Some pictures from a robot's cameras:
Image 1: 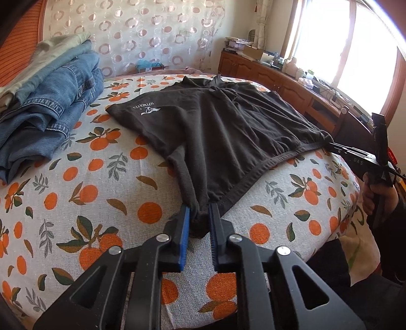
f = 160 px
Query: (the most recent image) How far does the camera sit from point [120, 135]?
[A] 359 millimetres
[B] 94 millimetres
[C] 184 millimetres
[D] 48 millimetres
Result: C
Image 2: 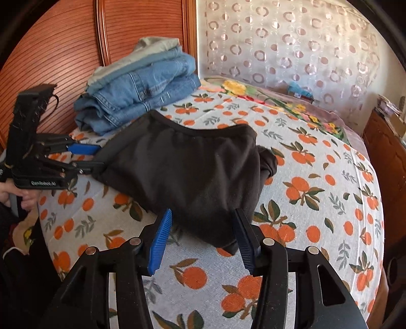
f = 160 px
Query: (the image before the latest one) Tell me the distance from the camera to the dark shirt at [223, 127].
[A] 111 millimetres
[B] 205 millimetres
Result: B
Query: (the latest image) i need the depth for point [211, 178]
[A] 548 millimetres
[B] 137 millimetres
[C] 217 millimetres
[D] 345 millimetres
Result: B
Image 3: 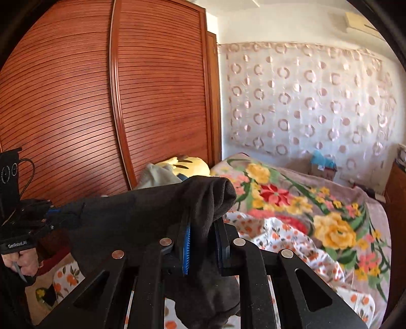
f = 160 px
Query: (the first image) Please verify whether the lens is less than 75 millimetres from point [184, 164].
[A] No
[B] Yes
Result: A
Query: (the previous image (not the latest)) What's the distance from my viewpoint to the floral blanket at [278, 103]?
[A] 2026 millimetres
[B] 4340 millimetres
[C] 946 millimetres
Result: C
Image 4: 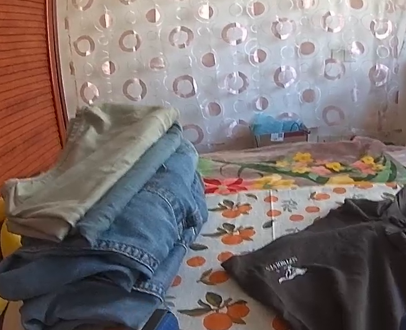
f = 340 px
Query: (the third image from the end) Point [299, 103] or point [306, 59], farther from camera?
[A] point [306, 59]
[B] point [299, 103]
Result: A
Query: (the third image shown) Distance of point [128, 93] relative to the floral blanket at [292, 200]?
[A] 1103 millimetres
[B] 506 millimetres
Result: A
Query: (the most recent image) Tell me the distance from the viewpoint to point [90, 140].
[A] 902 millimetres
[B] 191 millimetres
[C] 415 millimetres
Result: C
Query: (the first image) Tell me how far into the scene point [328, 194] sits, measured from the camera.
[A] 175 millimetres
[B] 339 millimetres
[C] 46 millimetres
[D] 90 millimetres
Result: A
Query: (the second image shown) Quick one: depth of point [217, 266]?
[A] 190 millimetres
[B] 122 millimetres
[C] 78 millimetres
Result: B
